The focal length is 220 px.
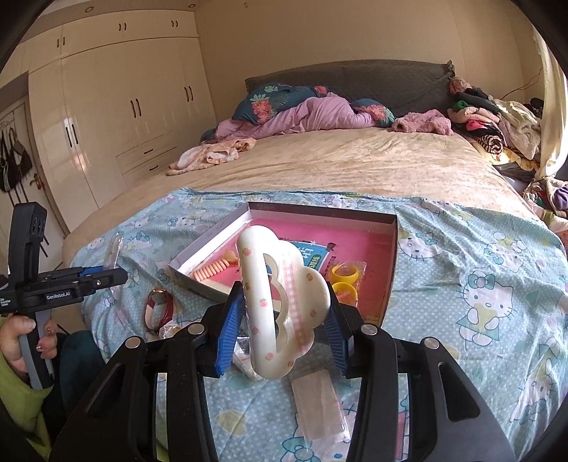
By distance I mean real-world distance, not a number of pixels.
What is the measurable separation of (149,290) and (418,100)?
2.121 m

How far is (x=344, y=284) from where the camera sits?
0.813 feet

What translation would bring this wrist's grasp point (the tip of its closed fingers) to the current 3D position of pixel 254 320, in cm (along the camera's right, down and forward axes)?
(-1.4, 0.2, -3.8)

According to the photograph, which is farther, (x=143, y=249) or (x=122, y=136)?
(x=122, y=136)

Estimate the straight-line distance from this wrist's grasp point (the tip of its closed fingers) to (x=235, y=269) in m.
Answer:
0.213

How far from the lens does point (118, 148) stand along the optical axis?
1.614 metres

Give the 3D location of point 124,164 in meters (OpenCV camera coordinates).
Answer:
(-1.618, -0.708, 1.724)

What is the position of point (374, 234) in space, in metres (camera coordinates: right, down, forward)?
(0.156, 0.001, 0.347)

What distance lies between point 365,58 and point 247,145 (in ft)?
5.177

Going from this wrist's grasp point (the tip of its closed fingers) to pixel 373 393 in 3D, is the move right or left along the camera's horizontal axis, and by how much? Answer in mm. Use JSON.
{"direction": "right", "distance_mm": 24}

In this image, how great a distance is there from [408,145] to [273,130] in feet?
3.187

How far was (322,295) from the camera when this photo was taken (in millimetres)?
99

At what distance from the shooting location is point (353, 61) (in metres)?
1.503

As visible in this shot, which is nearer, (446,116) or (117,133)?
(446,116)

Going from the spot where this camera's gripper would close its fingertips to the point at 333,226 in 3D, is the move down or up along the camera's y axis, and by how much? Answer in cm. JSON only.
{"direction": "up", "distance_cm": 4.9}

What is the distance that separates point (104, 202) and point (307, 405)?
7.680 feet

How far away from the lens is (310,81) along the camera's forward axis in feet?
5.718

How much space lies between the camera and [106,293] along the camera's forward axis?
0.330 meters

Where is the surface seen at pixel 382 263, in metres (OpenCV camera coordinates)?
(0.143, 0.043, 0.288)

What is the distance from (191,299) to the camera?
0.944ft

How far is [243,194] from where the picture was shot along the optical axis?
58.7 centimetres

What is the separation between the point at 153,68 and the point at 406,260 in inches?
113.90

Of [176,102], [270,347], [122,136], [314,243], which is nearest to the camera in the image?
[270,347]

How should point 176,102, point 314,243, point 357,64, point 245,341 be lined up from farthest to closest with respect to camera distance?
point 176,102 → point 357,64 → point 314,243 → point 245,341

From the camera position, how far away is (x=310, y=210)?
399 mm

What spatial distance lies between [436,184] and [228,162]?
36.18 inches

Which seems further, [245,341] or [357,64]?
[357,64]
